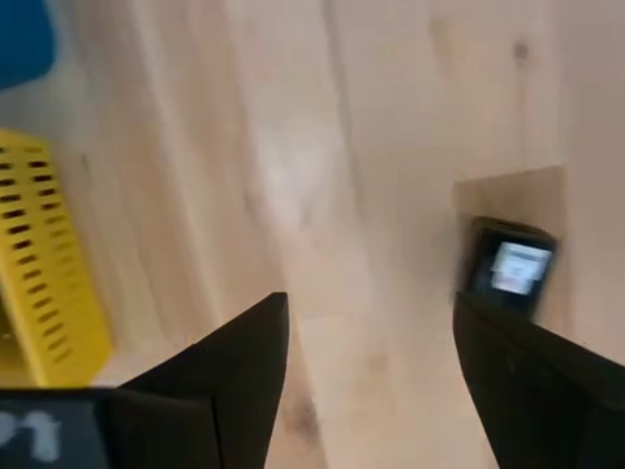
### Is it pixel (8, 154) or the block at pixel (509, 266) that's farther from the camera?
That's pixel (8, 154).

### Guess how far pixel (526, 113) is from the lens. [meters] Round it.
That's 0.17 m.

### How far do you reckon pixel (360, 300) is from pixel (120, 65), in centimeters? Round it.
Approximately 16 cm.

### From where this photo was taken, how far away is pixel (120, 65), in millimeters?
It's 210 mm away.

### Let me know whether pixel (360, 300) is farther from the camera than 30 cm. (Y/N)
N.

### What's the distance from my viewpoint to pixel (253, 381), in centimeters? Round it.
Estimated at 8 cm.

